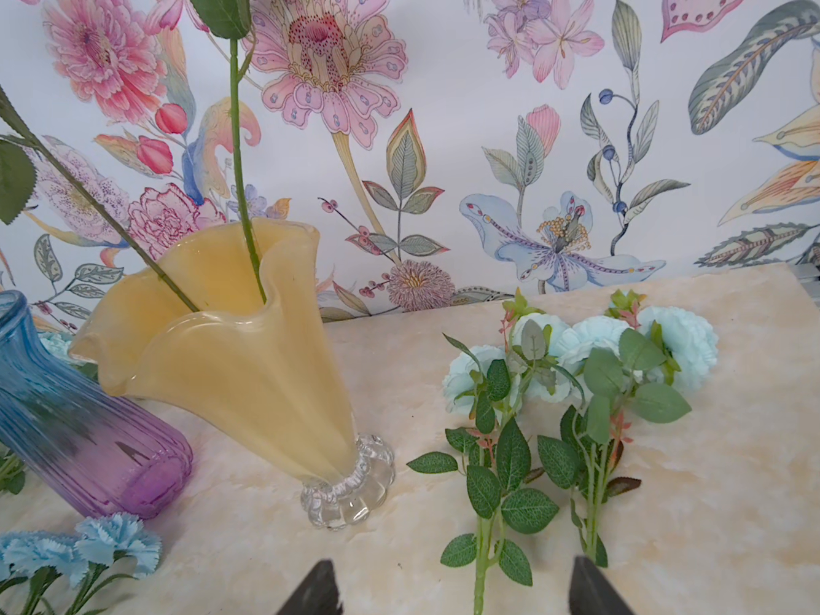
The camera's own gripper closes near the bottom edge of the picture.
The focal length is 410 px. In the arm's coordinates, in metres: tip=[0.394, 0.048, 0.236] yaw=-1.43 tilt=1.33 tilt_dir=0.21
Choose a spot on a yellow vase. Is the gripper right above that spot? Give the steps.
Yellow vase: at (238, 362)
Going straight down, the gripper lands: below the picture
Offset right in the picture ≈ -0.127 m
Offset up in the picture ≈ 0.127 m
Picture right, in the arm's axes = (cos(yaw), sin(yaw)) = (cos(-1.43), sin(-1.43)) = (0.140, -0.990)
Picture up, in the arm's axes = (-sin(yaw), cos(yaw)) = (0.990, 0.140)
Move = offset right · picture right + offset up · picture up = -0.127 · (0.140, -0.990) + 0.127 · (0.990, 0.140) = (0.108, 0.144) m
New position = tip + move = (0.394, 0.048) + (0.108, 0.144) = (0.502, 0.192) m
Length of the move = √(0.108² + 0.144²) = 0.180 m
Lined up (within 0.02 m)? 0.180 ≥ 0.02, so no
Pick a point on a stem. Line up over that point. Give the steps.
Stem: at (234, 44)
Going straight down, the gripper lands: below the picture
Offset right in the picture ≈ -0.129 m
Offset up in the picture ≈ 0.295 m
Picture right, in the arm's axes = (cos(yaw), sin(yaw)) = (cos(-1.43), sin(-1.43)) = (0.140, -0.990)
Picture up, in the arm's axes = (-sin(yaw), cos(yaw)) = (0.990, 0.140)
Move = offset right · picture right + offset up · picture up = -0.129 · (0.140, -0.990) + 0.295 · (0.990, 0.140) = (0.274, 0.169) m
New position = tip + move = (0.394, 0.048) + (0.274, 0.169) = (0.668, 0.217) m
Length of the move = √(0.274² + 0.169²) = 0.322 m
Already lined up (within 0.02 m)? 0.322 ≥ 0.02, so no
